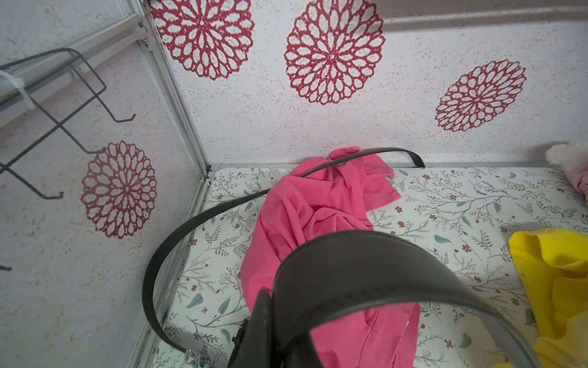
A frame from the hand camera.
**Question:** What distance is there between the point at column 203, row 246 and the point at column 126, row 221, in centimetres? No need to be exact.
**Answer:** That's roughly 16 centimetres.

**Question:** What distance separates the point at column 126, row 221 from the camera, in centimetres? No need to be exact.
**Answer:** Estimated at 39 centimetres.

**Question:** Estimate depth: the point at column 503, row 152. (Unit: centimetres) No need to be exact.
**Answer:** Maybe 57 centimetres.

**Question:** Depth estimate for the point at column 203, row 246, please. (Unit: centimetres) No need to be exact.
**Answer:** The depth is 48 centimetres.

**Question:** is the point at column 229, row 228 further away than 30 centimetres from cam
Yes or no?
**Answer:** yes

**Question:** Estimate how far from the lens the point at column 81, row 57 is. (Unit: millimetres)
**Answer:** Approximately 277 millimetres.

